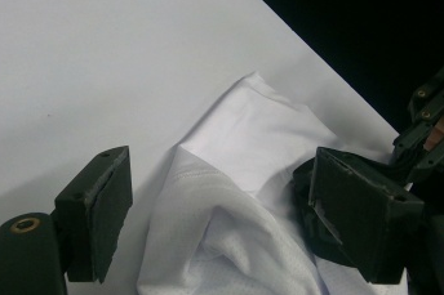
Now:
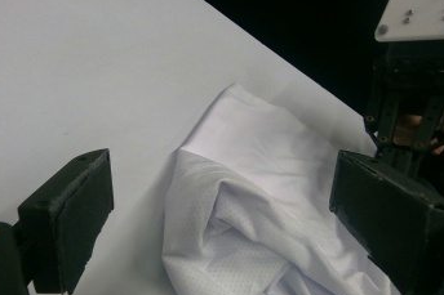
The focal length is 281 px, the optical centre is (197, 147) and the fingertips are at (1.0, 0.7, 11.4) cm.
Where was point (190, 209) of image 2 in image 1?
[179, 227]
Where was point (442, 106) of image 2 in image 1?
out of view
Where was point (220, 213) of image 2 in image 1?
[211, 238]
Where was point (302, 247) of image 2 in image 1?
[302, 290]
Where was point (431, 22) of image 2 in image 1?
out of view
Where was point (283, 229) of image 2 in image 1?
[283, 268]
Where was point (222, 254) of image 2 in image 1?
[211, 284]
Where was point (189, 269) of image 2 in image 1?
out of view
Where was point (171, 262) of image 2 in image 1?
[147, 292]
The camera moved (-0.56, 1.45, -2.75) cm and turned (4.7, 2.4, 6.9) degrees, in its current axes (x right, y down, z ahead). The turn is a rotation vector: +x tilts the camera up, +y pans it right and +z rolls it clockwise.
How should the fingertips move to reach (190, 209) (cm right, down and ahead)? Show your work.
Same point in image 1: (179, 227)
Lens distortion: small
With the camera's turn undone = (179, 227) rotated by (-4.7, -2.4, -6.9) degrees = (178, 255)
Parallax in y = 255 − 209 = 46 px
Pixels from centre = 255 − 147 = 108 px
Depth = (focal length × move down − pixels from centre × move ahead) / parallax = (281 × 1.45 − 108 × (-2.75)) / 46 = (407.45 − (-297)) / 46 = 704.45 / 46 = 15.3 cm
Right of the camera = (x − centre x) × depth / focal length = (190 − 197) × 15.3 / 281 = -0.4 cm
Down from the camera = (y − centre y) × depth / focal length = (209 − 147) × 15.3 / 281 = 3.4 cm
From the fingertips = (right, down, depth) − fingertips = (-0.4, 3.4, 15.3) − (1.0, 0.7, 11.4) = (-1.4, 2.7, 3.9) cm
Would closing now pinch that exact spot? no
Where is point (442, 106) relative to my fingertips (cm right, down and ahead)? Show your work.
Same point in image 1: out of view, so can't triangulate
Depth by eye ≈ 21.2 cm
Right of the camera = (x − centre x) × depth / focal length = (442 − 197) × 21.2 / 281 = 18.5 cm
Down from the camera = (y − centre y) × depth / focal length = (106 − 147) × 21.2 / 281 = -3.1 cm
From the fingertips = (right, down, depth) − fingertips = (18.5, -3.1, 21.2) − (1.0, 0.7, 11.4) = (17.5, -3.8, 9.8) cm
Would closing now pinch that exact spot? no
